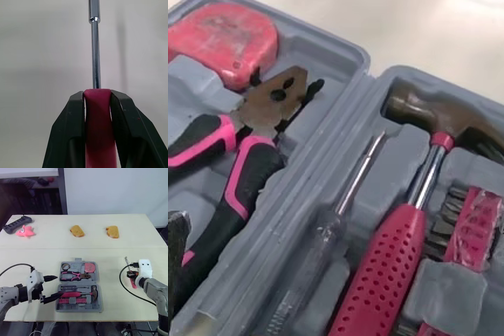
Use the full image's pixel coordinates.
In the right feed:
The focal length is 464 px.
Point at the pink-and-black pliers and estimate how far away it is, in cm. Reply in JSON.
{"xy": [222, 151], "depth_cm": 22.2}
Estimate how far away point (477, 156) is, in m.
0.236
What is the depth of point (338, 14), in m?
0.317
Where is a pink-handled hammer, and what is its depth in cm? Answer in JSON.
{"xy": [400, 262], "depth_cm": 19.4}
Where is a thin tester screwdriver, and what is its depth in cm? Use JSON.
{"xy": [323, 249], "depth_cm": 19.7}
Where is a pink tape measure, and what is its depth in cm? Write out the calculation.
Position in the image: (215, 33)
Edge pixels: (174, 23), (273, 61)
Size in pixels = √((273 - 174)² + (61 - 23)²) = 106 px
Actual size ≈ 6.0 cm
Depth = focal length · actual size / size in pixels = 464 · 6.0 / 106 = 26.3 cm
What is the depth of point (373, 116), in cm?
24.5
